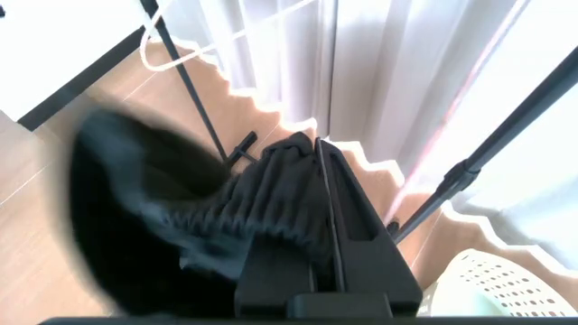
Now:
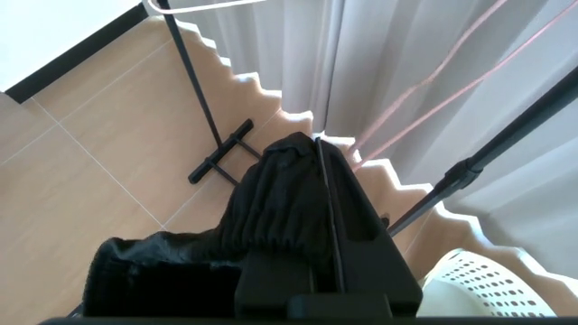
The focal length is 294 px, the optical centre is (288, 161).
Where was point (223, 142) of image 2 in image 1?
[228, 155]
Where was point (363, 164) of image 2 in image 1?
[368, 169]
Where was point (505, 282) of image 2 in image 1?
[521, 281]
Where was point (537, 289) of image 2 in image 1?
[556, 287]
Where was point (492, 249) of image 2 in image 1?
[506, 249]
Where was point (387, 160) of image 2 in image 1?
[392, 164]
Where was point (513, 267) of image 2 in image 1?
[529, 266]
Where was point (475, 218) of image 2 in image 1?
[485, 218]
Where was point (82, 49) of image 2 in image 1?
[87, 74]
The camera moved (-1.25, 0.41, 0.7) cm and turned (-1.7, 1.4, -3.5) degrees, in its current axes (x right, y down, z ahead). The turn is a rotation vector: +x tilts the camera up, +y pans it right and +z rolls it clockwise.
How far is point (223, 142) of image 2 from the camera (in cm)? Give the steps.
In image 1: (228, 155)
Lens distortion: small
Corrected for the turn = (228, 155) rotated by (1.7, -1.4, 3.5) degrees = (221, 142)
Parallax in x = 221 - 223 = -2 px, too small to triangulate
Estimated depth: about 134.6 cm
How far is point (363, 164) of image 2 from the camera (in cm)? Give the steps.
In image 1: (368, 169)
Lens distortion: small
Corrected for the turn = (368, 169) rotated by (1.7, -1.4, 3.5) degrees = (360, 165)
Parallax in x = 360 - 363 = -3 px, too small to triangulate
Estimated depth: about 130.1 cm
